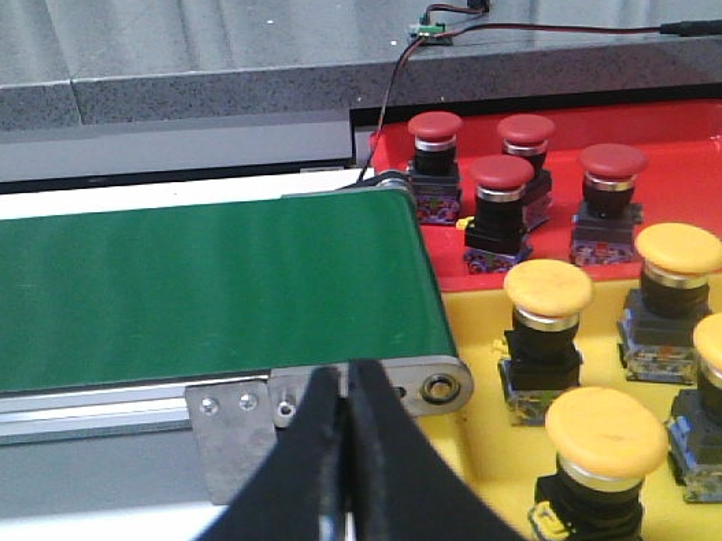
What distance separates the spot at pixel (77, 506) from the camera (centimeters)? 30.6
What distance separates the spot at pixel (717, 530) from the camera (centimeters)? 28.5
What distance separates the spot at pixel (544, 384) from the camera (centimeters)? 31.7
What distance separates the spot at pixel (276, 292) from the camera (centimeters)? 31.7
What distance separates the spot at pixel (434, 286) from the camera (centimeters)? 31.8
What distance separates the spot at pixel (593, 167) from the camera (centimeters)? 39.1
